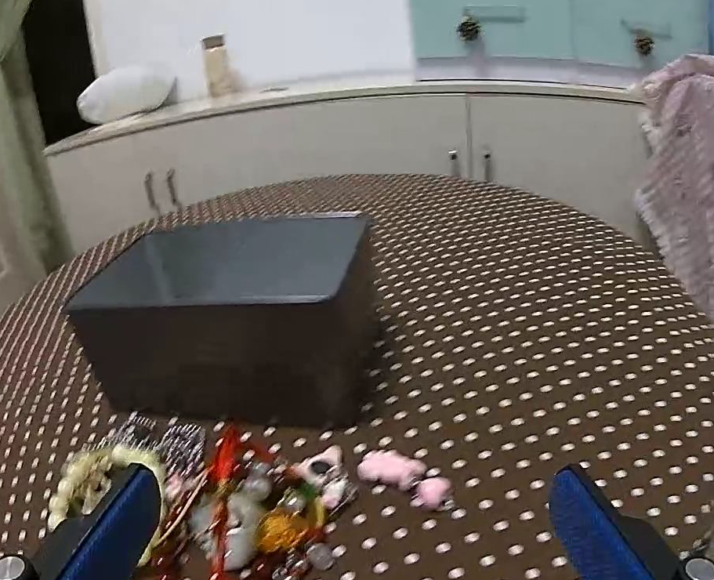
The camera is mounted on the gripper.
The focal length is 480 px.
Q: Please verify whether the lens is less than 15cm from the spot at pixel column 433, row 447. Write 1 for yes and 0 for no.
A: 0
Q: Let me know the depth of the spot at pixel column 70, row 291. No need to be exact.
A: By my estimate, the spot at pixel column 70, row 291 is 38cm from the camera.
Q: Can you tell if the spot at pixel column 67, row 117 is closer to the camera than the spot at pixel column 587, row 288? Write 1 for yes and 0 for no.
A: 0
Q: Is the spot at pixel column 460, row 236 or is the spot at pixel column 208, row 150 the farther one from the camera?
A: From the camera's viewpoint, the farther of the spot at pixel column 460, row 236 and the spot at pixel column 208, row 150 is the spot at pixel column 208, row 150.
Q: camera to the spot at pixel column 657, row 223 distance pls
No need to be exact.
A: The depth of the spot at pixel column 657, row 223 is 93cm.
Q: distance between the spot at pixel column 70, row 291 and the spot at pixel column 460, row 236? No need to be exact.
A: The straight-line distance between the spot at pixel column 70, row 291 and the spot at pixel column 460, row 236 is 34cm.
Q: How far are the spot at pixel column 657, row 223 and the spot at pixel column 208, row 150 from each other? No need to be exact.
A: Straight-line distance, the spot at pixel column 657, row 223 to the spot at pixel column 208, row 150: 105cm.
